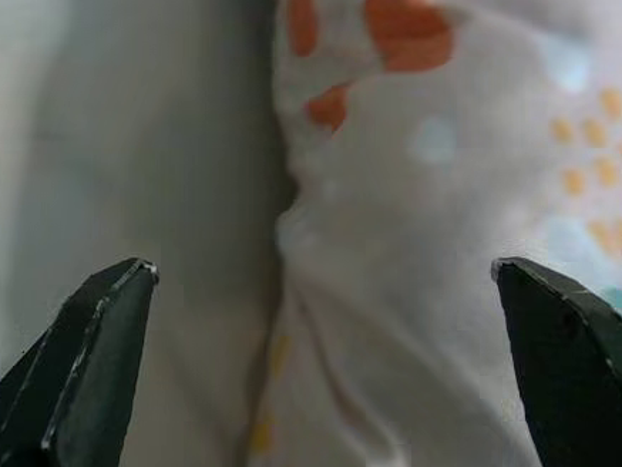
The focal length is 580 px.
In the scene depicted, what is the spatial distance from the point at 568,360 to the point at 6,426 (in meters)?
0.077

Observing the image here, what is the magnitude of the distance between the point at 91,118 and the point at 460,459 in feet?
0.491

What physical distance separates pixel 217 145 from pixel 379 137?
0.084 meters

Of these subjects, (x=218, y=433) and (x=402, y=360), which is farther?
(x=218, y=433)

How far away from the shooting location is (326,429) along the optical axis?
0.487ft

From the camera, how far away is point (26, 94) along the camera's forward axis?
17.7 cm

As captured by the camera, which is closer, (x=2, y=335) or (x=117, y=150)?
(x=2, y=335)

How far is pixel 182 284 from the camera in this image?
0.662 feet

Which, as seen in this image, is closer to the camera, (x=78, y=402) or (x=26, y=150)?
(x=78, y=402)

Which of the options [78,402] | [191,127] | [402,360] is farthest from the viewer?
[191,127]

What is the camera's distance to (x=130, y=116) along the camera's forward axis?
0.201 meters

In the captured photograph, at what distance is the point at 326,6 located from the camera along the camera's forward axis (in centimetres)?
18.4

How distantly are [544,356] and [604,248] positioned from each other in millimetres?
80

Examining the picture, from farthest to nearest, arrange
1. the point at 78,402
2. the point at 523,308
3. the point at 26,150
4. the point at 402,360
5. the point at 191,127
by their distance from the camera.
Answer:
the point at 191,127 > the point at 26,150 > the point at 402,360 > the point at 523,308 > the point at 78,402

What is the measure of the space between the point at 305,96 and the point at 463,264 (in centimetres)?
7.9

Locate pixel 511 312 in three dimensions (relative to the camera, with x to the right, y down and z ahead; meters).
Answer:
(0.036, 0.014, 0.108)

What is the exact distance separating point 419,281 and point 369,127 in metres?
0.049

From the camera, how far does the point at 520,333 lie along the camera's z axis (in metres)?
0.105

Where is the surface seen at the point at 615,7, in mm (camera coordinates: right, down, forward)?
(97, -72, 188)

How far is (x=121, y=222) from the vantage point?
19.0 centimetres

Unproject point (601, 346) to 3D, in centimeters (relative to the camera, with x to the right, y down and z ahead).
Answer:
(3.9, 1.5, 8.2)

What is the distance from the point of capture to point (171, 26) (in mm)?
223

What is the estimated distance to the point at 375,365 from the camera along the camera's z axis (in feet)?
0.469
